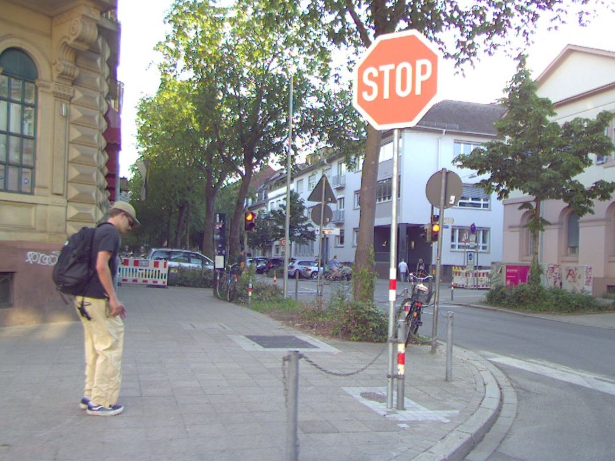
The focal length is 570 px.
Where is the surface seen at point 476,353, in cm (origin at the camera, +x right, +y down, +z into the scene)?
(254, 179, 861)

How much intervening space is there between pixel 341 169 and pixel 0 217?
4375 cm

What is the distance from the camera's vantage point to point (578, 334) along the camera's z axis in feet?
37.6

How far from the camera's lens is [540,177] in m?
19.2

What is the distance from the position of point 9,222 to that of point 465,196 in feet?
125

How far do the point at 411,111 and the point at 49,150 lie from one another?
661cm

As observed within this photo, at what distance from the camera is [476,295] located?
21.9 meters

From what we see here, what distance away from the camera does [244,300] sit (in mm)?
14812

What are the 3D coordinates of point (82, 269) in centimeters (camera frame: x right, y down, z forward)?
(-178, 30, 451)

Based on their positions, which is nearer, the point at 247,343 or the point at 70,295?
the point at 70,295

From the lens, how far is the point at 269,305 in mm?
13309

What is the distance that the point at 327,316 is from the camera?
414 inches

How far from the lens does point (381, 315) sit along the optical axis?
10.5 m

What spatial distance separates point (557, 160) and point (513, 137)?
71.5 inches

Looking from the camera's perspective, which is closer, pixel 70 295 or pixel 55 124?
pixel 70 295

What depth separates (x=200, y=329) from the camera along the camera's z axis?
28.5ft

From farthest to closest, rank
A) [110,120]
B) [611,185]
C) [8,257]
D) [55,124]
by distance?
[611,185], [110,120], [55,124], [8,257]

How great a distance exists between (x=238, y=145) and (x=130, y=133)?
24489mm

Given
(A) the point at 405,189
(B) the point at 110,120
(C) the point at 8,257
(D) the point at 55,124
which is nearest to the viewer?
(C) the point at 8,257

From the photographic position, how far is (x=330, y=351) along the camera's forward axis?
25.2ft

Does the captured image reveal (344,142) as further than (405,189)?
No

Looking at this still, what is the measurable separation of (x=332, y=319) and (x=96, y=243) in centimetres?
600

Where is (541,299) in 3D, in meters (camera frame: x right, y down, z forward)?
(7.75, 2.22, 19.05)
